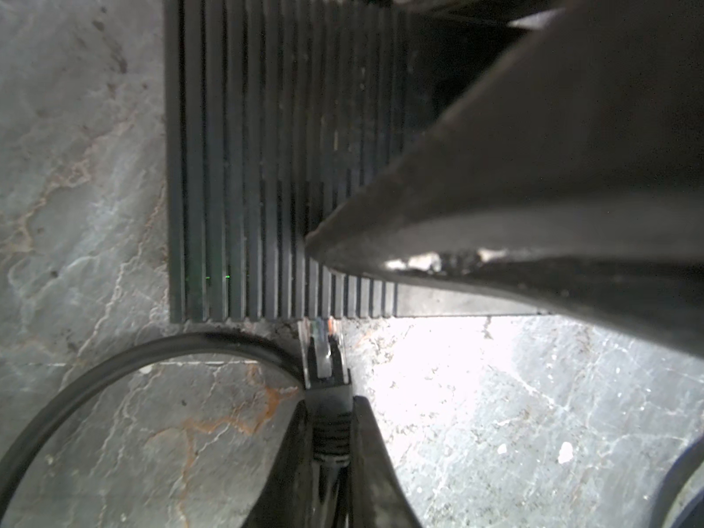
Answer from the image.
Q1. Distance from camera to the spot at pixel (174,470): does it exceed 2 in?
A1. Yep.

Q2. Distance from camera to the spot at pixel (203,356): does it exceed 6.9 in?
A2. Nope.

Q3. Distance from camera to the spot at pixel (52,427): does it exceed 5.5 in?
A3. Nope.

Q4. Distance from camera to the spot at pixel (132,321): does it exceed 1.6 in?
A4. Yep.

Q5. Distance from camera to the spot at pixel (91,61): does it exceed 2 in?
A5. Yep.

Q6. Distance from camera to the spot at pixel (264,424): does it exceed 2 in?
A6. Yep.

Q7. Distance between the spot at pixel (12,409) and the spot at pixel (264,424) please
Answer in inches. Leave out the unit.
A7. 2.8

